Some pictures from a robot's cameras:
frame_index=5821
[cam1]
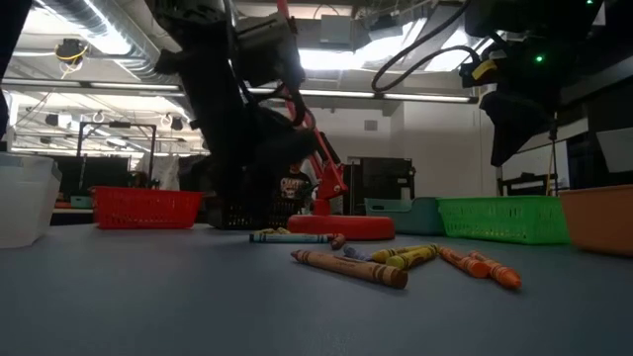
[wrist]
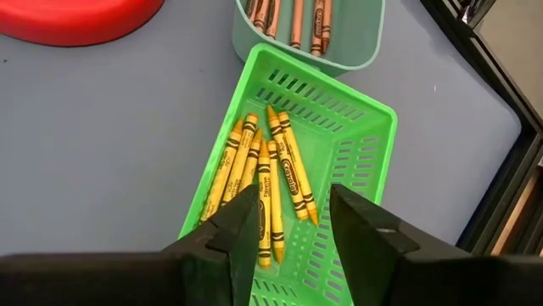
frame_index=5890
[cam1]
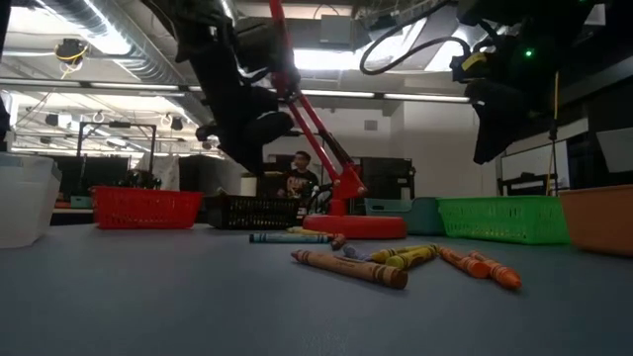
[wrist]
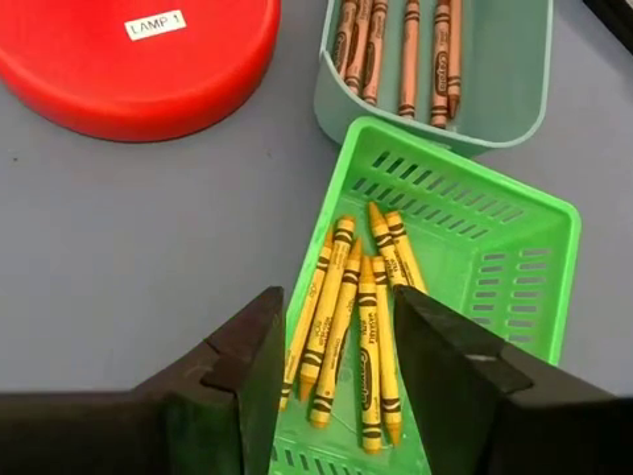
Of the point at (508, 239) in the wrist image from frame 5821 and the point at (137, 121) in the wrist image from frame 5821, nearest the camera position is the point at (137, 121) in the wrist image from frame 5821.
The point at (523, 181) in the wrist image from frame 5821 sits 29 centimetres from the camera.
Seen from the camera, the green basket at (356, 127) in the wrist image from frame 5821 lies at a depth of 22 centimetres.
